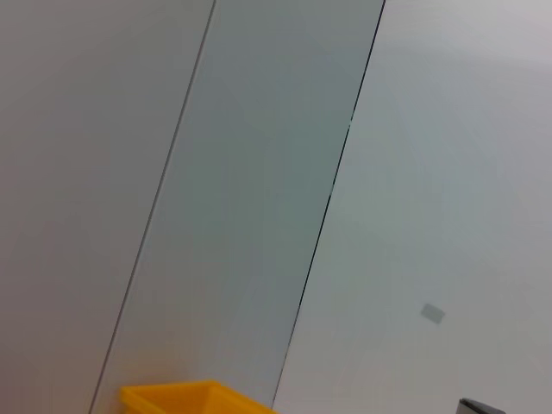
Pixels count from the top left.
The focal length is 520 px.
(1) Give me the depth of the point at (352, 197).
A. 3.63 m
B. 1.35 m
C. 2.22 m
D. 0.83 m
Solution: D
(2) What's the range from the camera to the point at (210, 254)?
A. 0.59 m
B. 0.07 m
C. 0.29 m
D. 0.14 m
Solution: A
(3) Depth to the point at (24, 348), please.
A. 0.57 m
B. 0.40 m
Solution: B
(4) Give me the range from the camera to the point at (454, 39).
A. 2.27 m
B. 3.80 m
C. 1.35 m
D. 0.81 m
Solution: D
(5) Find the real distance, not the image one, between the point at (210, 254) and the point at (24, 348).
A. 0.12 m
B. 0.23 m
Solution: B
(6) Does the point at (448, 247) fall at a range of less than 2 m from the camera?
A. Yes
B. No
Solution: A
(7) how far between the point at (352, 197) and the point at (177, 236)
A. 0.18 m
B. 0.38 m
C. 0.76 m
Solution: B
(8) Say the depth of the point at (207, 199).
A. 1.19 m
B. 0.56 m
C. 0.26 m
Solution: B
